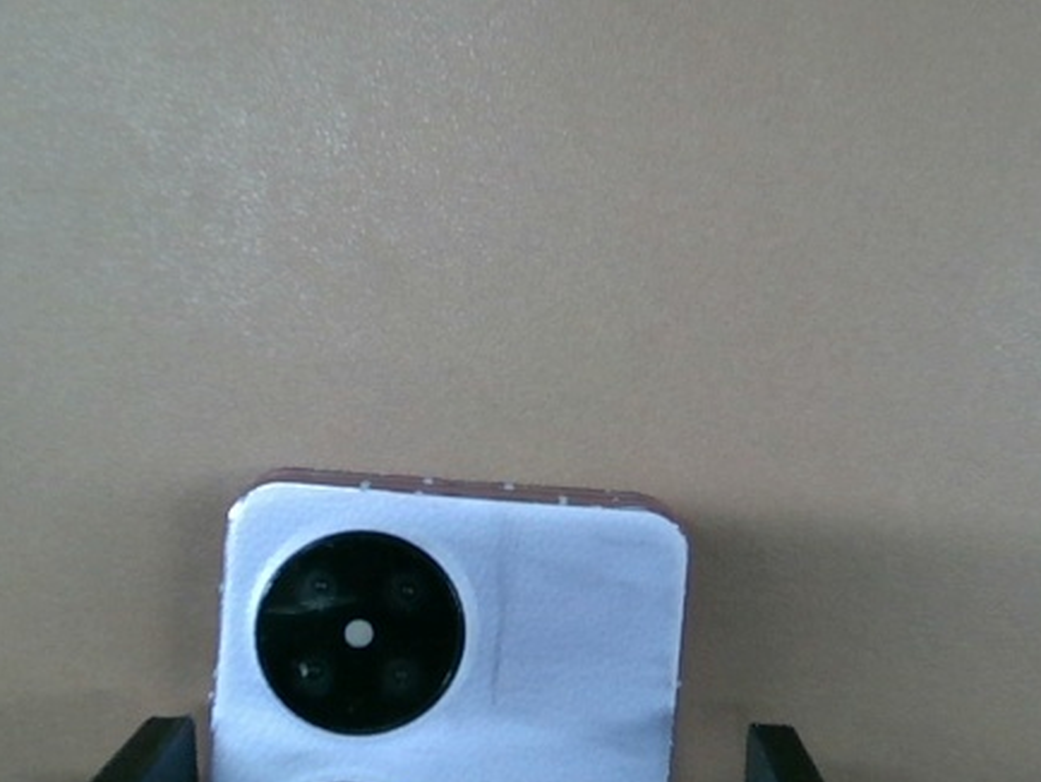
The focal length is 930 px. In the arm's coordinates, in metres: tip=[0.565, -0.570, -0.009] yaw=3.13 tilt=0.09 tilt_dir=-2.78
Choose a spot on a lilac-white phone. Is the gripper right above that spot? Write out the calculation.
Lilac-white phone: at (456, 728)
Going straight down, the gripper lands at: (474, 743)
Offset right in the picture ≈ -0.003 m
Offset up in the picture ≈ 0.014 m
Picture right, in the arm's axes = (cos(yaw), sin(yaw)) = (cos(3.13), sin(3.13)) = (-1.000, 0.012)
Picture up, in the arm's axes = (-sin(yaw), cos(yaw)) = (-0.012, -1.000)
Move = offset right · picture right + offset up · picture up = -0.003 · (-1.000, 0.012) + 0.014 · (-0.012, -1.000) = (0.003, -0.014) m
Goal = tip + move = (0.565, -0.570) + (0.003, -0.014) = (0.568, -0.584) m
Distance to move = √(0.003² + (-0.014)²) = 0.014 m
Lined up (within 0.02 m)? 0.014 < 0.02, so yes
